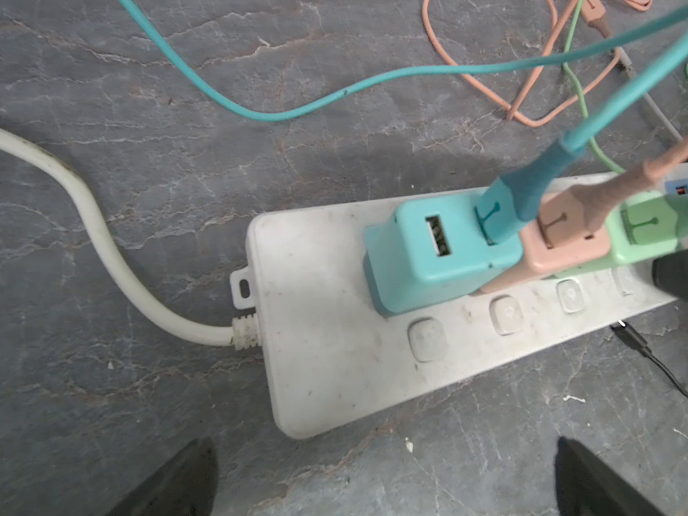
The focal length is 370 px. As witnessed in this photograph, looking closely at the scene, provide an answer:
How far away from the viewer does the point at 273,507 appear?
14.9cm

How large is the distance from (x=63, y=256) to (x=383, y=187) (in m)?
0.138

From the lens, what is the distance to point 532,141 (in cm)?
23.1

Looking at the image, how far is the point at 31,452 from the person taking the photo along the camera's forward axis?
13.7 cm

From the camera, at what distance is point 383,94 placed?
0.209m

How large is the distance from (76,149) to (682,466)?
0.350 m

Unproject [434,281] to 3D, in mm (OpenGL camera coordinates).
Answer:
(27, -6, -104)

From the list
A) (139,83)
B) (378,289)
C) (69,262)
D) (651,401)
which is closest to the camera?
(378,289)

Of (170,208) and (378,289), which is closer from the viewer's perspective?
(378,289)

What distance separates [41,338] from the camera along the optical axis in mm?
146

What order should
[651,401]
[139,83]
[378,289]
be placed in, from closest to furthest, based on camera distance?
[378,289] < [139,83] < [651,401]

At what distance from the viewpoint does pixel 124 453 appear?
14.3cm

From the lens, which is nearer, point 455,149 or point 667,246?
point 667,246

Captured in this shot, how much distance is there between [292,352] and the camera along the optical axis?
0.134 m

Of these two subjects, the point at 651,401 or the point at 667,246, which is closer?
the point at 667,246

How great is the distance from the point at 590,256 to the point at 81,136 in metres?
0.207

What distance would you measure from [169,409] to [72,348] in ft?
0.132

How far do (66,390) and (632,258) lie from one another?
0.703ft

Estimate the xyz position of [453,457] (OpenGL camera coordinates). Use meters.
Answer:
(0.052, -0.087, -0.169)

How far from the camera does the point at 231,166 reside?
0.177 meters

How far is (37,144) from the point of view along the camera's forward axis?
0.161m

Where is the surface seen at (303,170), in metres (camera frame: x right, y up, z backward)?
(-0.019, 0.041, -0.186)

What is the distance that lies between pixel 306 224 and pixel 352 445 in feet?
0.297
